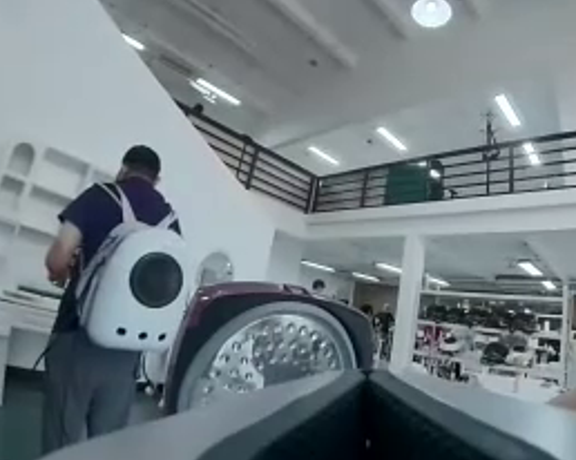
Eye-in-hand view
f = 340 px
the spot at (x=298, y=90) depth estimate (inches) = 313.5
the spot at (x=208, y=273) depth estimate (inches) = 142.4
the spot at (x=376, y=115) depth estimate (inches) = 244.9
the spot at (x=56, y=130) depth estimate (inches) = 104.6
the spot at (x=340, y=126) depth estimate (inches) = 273.5
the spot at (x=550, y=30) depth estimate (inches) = 143.5
